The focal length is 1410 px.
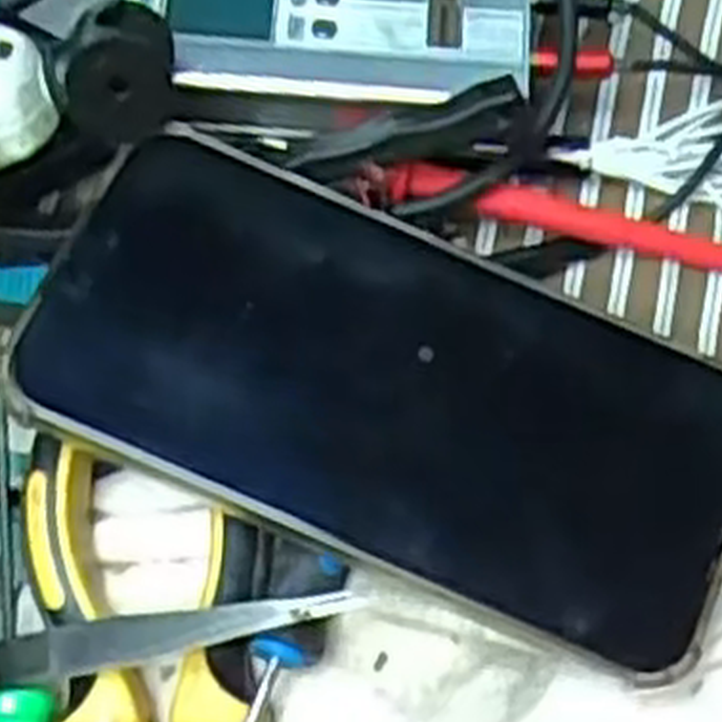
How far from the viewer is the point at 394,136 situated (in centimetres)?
34.1

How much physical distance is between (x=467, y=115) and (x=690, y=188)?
0.244ft

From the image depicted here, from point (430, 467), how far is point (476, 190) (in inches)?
3.29

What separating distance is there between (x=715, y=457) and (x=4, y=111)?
0.175 metres

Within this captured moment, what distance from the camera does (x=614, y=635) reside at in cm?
29.8

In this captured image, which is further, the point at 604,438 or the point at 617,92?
the point at 617,92

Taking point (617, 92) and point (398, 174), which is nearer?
point (398, 174)

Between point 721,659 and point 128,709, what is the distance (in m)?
0.133

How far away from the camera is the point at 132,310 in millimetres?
318

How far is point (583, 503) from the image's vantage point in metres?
0.313

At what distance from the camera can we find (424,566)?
301 mm

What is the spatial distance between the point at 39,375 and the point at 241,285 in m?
0.049

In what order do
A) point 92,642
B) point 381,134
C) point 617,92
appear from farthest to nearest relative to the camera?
point 617,92 > point 381,134 > point 92,642

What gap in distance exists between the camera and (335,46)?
0.352m

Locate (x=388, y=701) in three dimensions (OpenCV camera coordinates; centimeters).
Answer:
(0.6, 7.7, 31.4)

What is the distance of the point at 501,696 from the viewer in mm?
316

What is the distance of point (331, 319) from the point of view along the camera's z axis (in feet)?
1.055

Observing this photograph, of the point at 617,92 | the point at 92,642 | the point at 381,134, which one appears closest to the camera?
the point at 92,642

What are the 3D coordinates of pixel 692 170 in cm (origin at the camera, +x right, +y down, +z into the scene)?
(8.9, -5.1, 37.8)

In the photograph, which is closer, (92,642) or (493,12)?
(92,642)

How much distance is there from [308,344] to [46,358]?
0.057 metres

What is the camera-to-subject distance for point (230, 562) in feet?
1.034

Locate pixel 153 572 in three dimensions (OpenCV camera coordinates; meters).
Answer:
(-0.049, 0.050, 0.337)
